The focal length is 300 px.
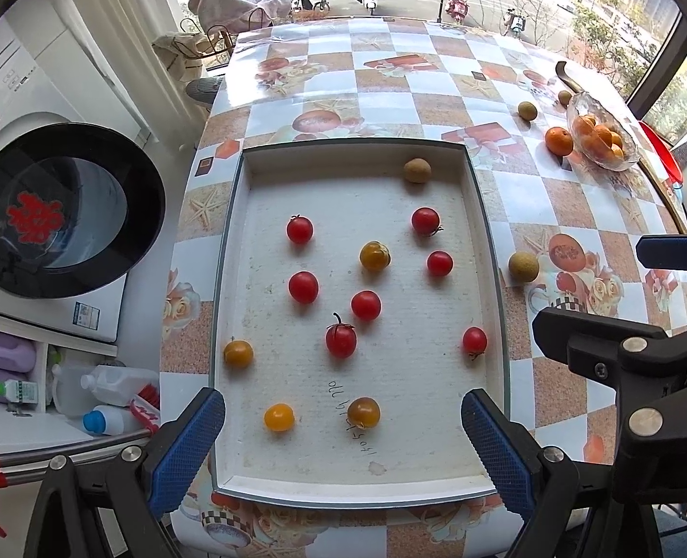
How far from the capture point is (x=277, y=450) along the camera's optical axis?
0.642 ft

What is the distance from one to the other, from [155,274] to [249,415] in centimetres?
85.3

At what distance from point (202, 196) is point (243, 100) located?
15.8cm

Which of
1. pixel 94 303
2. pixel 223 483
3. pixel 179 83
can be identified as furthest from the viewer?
pixel 179 83

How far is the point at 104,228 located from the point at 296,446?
694 millimetres

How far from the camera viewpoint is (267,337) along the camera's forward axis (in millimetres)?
225

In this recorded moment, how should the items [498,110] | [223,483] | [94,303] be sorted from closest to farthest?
[223,483], [498,110], [94,303]

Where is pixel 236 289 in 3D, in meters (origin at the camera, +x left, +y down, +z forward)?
(0.090, 0.008, 0.242)

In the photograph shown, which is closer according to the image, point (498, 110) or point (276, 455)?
point (276, 455)

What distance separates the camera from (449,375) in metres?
0.208

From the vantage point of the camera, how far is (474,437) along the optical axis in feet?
0.294

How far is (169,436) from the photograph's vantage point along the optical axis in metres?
0.069

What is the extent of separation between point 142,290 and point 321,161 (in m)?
0.865

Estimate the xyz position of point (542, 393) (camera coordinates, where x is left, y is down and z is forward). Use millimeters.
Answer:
(-171, 94, 201)

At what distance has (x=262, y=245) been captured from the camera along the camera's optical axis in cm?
25.3

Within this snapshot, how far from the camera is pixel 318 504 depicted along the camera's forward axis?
6.19 inches

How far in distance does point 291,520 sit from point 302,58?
551mm

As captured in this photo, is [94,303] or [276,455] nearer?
[276,455]

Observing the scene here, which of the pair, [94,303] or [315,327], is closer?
[315,327]

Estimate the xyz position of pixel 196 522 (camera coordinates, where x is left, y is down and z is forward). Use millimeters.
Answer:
(131, 210, 173)

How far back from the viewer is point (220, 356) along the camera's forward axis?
0.204 m

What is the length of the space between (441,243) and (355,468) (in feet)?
0.634

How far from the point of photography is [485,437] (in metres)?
0.081
